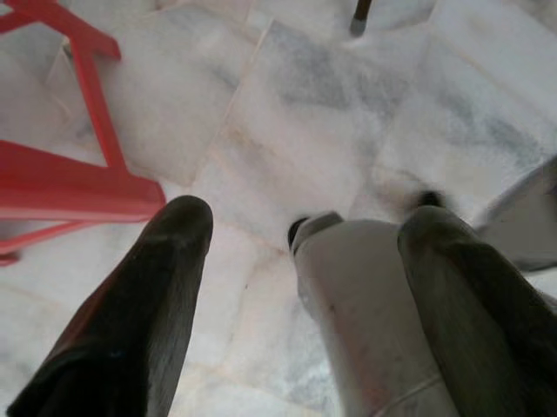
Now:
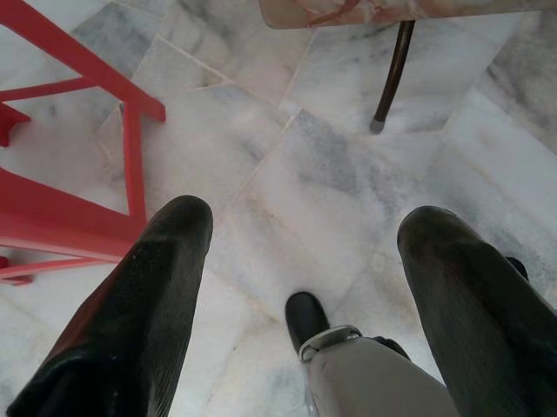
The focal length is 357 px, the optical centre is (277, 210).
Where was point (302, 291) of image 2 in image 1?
[304, 217]
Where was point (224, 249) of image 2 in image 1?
[216, 189]
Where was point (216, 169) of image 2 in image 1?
[190, 105]
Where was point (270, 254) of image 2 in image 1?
[265, 185]
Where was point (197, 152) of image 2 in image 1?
[165, 89]
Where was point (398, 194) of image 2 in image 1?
[388, 100]
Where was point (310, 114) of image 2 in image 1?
[283, 25]
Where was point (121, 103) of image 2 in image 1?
[65, 44]
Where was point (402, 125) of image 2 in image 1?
[385, 22]
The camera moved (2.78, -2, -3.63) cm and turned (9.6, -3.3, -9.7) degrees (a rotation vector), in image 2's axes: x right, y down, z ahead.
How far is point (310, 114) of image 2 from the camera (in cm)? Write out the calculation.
Same point in image 1: (283, 25)
Lens distortion: small
Corrected for the turn = (283, 25) rotated by (-9.6, 3.3, 9.7) degrees = (327, 100)
Disparity in x = 327 - 310 = 17 px
Pixels from centre = 327 - 277 = 50 px
Depth = (focal length · move right - pixels from centre · move ahead) / disparity = (357 · 2.78 - 50 · (-3.63)) / 17 = (992.46 - (-181.5)) / 17 = 1173.96 / 17 = 69.1 cm
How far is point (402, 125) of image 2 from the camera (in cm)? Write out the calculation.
Same point in image 1: (385, 22)
Lens distortion: small
Corrected for the turn = (385, 22) rotated by (-9.6, 3.3, 9.7) degrees = (424, 111)
Disparity in x = 424 - 402 = 22 px
Pixels from centre = 424 - 277 = 147 px
Depth = (focal length · move right - pixels from centre · move ahead) / disparity = (357 · 2.78 - 147 · (-3.63)) / 22 = (992.46 - (-533.61)) / 22 = 1526.07 / 22 = 69.4 cm
